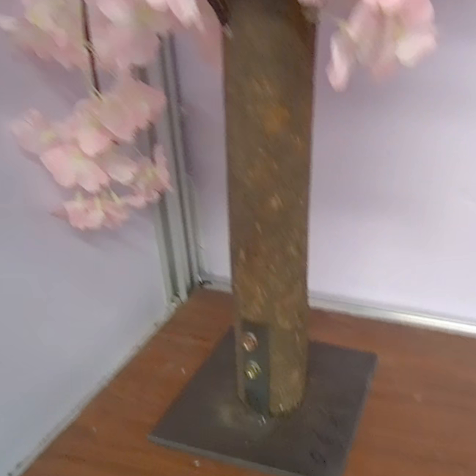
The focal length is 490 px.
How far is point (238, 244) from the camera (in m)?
0.31
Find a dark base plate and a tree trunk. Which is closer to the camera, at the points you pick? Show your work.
Dark base plate: pixel (298, 447), depth: about 33.9 cm
Tree trunk: pixel (268, 43), depth: about 24.4 cm
Depths: 24.4 < 33.9
Closer: tree trunk
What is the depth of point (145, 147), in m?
0.43
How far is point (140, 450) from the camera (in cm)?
34.3
